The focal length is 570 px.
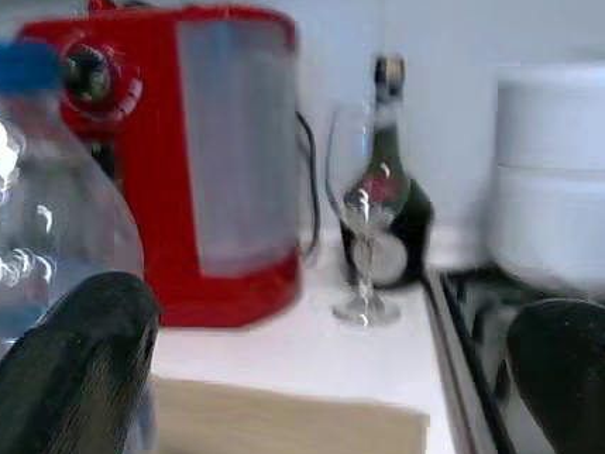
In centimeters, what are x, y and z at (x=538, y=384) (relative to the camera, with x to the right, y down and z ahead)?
(3.8, 2.6, 9.2)

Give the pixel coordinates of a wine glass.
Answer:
(361, 212)

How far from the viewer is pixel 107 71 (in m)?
0.464

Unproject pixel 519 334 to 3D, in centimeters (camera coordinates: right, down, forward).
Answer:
(3.8, 1.9, 9.9)

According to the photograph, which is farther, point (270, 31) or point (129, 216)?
point (270, 31)

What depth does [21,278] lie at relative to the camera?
0.135m

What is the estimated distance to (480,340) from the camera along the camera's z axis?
44.0cm

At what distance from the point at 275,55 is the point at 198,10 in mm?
78

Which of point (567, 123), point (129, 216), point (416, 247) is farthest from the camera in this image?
point (416, 247)

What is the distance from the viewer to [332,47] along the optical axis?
639 millimetres

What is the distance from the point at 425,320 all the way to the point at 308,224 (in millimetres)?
196

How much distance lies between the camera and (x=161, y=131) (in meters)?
0.477

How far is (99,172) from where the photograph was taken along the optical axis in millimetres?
162

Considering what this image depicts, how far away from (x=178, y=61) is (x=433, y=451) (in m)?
0.344

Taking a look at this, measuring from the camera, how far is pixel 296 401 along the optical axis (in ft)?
1.234

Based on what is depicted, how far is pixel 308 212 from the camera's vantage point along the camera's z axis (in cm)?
65.6

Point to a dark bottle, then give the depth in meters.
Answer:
(387, 200), 0.541 meters

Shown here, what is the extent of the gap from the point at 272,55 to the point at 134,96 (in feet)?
0.398

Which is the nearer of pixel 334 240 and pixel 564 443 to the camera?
pixel 564 443
